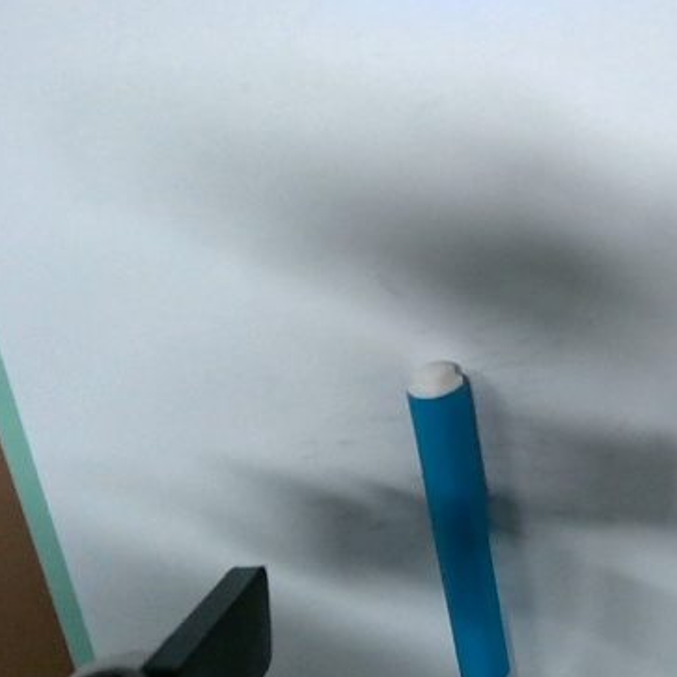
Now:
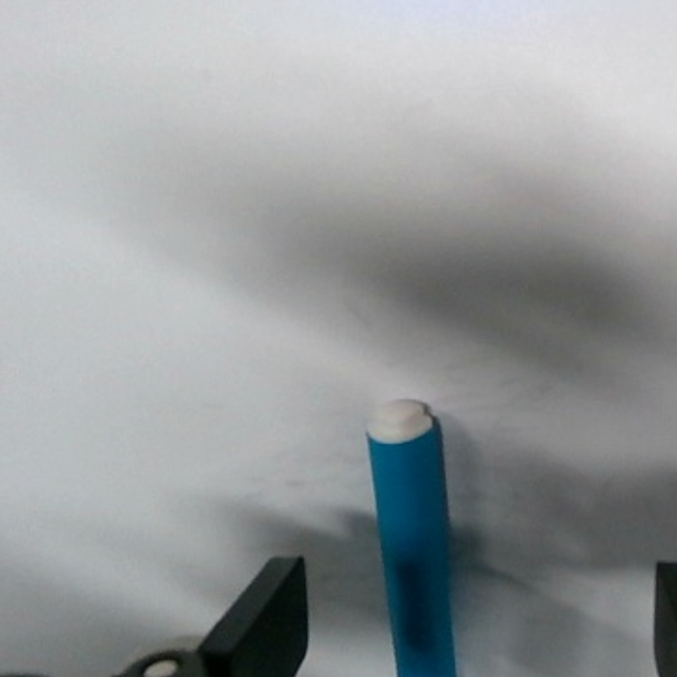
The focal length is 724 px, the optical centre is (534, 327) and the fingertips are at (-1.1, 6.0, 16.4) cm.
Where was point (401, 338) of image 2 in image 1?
[430, 308]
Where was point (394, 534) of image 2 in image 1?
[436, 480]
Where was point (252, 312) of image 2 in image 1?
[296, 292]
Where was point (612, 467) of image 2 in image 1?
[624, 419]
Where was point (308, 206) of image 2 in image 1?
[337, 197]
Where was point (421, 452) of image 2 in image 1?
[455, 406]
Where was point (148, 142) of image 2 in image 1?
[189, 143]
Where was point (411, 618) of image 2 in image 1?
[457, 557]
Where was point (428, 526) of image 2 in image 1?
[466, 473]
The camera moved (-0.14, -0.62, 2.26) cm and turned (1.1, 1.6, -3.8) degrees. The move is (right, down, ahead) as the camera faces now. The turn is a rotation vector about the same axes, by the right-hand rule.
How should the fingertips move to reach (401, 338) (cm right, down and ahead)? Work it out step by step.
Same point in image 1: (430, 308)
Lens distortion: small
With the camera's turn undone = (430, 308) rotated by (-1.1, -1.6, 3.8) degrees = (410, 314)
Shift in y = 314 - 338 = -24 px
Pixels from centre = 314 - 327 = -13 px
Depth = (focal length · move down - pixels from centre · move ahead) / shift = (724 · (-0.62) - (-13) · 2.26) / (-24) = (-448.88 - (-29.38)) / (-24) = -419.5 / (-24) = 17.5 cm
Right of the camera = (x - centre x) · depth / focal length = (401 - 534) · 17.5 / 724 = -3.2 cm
Down from the camera = (y - centre y) · depth / focal length = (338 - 327) · 17.5 / 724 = 0.3 cm
Offset = (right, down, depth) - fingertips = (-3.2, 0.3, 17.5) - (-1.1, 6.0, 16.4) = (-2.1, -5.7, 1.1) cm
Would closing now pinch that exact spot? no
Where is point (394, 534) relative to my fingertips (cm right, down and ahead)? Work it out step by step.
Same point in image 1: (436, 480)
Lens distortion: small
With the camera's turn undone = (436, 480) rotated by (-1.1, -1.6, 3.8) degrees = (404, 488)
Shift in y = 488 - 534 = -46 px
Pixels from centre = 488 - 327 = 161 px
Depth = (focal length · move down - pixels from centre · move ahead) / shift = (724 · (-0.62) - 161 · 2.26) / (-46) = (-448.88 - 363.86) / (-46) = -812.74 / (-46) = 17.7 cm
Right of the camera = (x - centre x) · depth / focal length = (394 - 534) · 17.7 / 724 = -3.4 cm
Down from the camera = (y - centre y) · depth / focal length = (534 - 327) · 17.7 / 724 = 5.1 cm
Offset = (right, down, depth) - fingertips = (-3.4, 5.1, 17.7) - (-1.1, 6.0, 16.4) = (-2.3, -0.9, 1.3) cm
Would closing now pinch that exact spot? maybe
